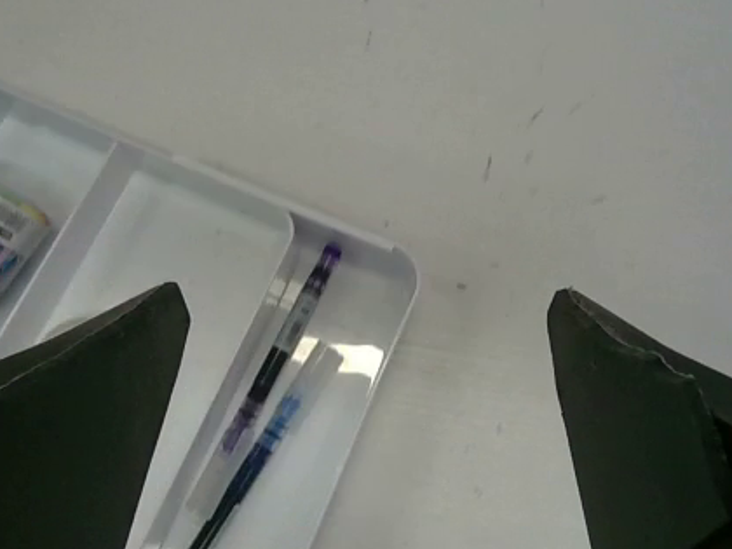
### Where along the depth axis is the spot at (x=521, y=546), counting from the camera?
0.328m

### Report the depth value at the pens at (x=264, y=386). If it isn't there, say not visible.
0.338m

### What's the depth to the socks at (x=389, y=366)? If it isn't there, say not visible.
not visible

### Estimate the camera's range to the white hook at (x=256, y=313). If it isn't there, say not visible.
not visible

